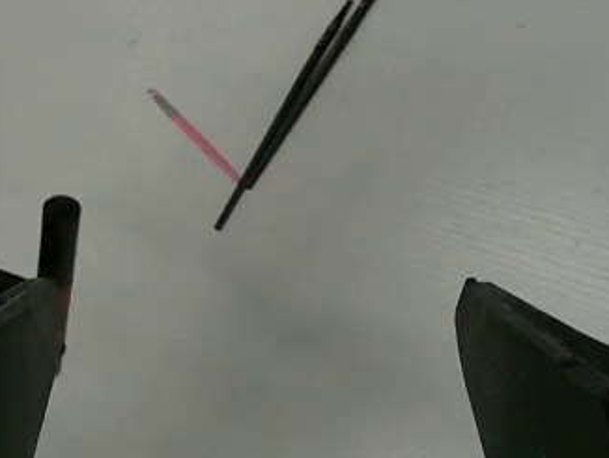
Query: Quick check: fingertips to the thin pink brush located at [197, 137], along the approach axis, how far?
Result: About 266 mm.
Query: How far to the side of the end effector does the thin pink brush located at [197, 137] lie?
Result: 40 mm to the left.
